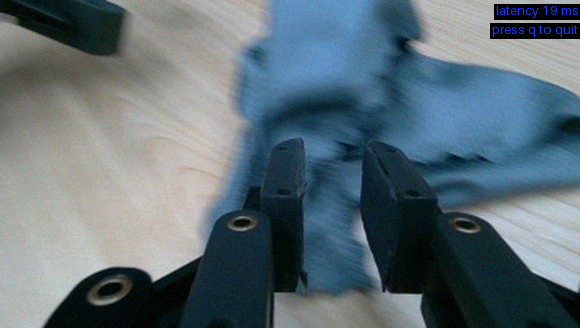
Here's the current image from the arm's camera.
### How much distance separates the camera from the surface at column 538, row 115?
13.6 cm

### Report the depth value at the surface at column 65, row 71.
23.2 cm

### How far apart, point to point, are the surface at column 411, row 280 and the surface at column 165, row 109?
16.2 cm

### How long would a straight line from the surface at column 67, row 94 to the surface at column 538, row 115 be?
25.0 cm

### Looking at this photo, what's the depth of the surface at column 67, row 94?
21.7 cm

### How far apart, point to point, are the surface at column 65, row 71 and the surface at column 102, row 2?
9.4 cm

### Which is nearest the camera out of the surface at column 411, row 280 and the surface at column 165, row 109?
the surface at column 411, row 280

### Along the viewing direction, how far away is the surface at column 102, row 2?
16.1 cm

